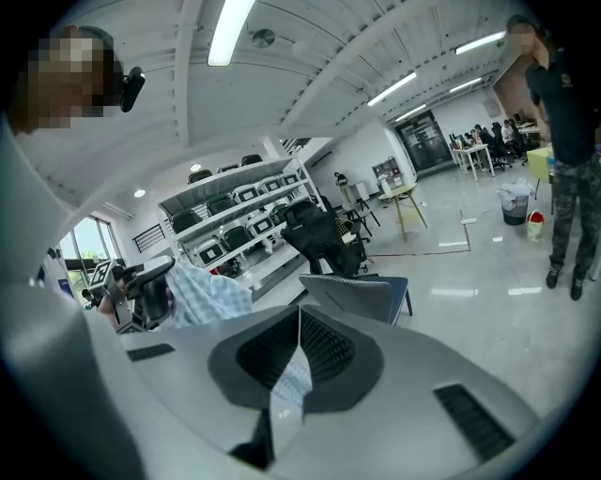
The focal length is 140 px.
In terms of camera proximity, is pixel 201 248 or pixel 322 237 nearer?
pixel 322 237

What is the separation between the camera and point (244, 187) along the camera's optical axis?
5.613 ft

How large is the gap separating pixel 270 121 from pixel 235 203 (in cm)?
204.9

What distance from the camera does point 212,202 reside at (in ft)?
4.839

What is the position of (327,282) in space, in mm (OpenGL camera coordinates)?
(101, -192, -544)

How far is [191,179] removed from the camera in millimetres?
1402

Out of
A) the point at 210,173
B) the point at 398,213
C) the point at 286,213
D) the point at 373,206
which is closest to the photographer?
the point at 286,213

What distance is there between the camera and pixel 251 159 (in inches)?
72.03

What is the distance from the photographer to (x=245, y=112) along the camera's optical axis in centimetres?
185.4

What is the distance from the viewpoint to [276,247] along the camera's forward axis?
8.322 feet

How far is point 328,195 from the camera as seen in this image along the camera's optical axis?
216.68 inches

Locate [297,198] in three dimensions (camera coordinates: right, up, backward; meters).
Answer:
(-0.072, 0.563, -2.174)

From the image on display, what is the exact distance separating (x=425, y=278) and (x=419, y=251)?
1.722 feet

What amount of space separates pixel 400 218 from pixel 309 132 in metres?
2.962

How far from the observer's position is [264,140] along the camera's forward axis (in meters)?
2.504

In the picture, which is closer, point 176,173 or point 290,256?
point 290,256

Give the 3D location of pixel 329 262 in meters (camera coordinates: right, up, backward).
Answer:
(0.235, -0.239, -1.205)

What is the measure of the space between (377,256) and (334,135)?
150.38 inches

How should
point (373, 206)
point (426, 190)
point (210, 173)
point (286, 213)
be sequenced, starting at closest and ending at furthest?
point (286, 213) → point (210, 173) → point (426, 190) → point (373, 206)

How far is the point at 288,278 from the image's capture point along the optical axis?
89.45 inches

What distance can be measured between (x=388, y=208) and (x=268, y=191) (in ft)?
11.479

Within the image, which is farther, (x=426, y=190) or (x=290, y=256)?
(x=426, y=190)

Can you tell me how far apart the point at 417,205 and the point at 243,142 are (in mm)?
3919
